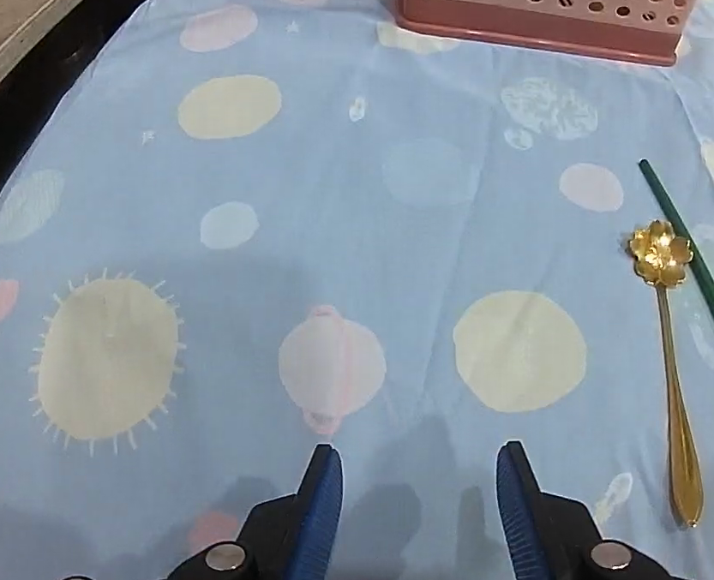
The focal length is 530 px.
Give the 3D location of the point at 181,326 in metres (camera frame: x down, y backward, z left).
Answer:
(0.012, -0.178, 0.062)

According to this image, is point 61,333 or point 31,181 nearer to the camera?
point 61,333

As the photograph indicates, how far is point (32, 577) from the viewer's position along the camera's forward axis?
0.425 feet

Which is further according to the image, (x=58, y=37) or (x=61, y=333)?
(x=58, y=37)

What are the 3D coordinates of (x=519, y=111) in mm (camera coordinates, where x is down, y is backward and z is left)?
(-88, -237, -77)

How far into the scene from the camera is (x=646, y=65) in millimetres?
267

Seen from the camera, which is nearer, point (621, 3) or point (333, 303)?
point (333, 303)

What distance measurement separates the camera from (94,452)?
0.504ft

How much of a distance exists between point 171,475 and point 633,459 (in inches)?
5.76

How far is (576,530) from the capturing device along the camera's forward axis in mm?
78

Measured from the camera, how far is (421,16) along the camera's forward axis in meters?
0.276

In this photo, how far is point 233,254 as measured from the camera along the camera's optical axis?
0.195 metres

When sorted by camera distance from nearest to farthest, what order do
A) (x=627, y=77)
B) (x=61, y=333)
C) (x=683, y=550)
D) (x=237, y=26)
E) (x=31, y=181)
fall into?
(x=683, y=550)
(x=61, y=333)
(x=31, y=181)
(x=627, y=77)
(x=237, y=26)

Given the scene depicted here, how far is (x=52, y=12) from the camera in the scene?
27.2 centimetres

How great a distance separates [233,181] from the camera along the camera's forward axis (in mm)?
216

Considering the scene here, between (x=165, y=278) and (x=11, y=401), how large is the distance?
0.078 metres

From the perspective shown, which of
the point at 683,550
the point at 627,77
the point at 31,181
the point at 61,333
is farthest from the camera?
the point at 627,77

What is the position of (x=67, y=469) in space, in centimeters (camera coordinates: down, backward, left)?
(5.8, -15.0, 9.9)

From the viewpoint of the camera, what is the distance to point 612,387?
160 mm

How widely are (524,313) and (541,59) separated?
17.0 centimetres

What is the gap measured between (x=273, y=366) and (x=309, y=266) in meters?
0.041

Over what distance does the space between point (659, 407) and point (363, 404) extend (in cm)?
10.0

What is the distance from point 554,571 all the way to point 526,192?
169 millimetres
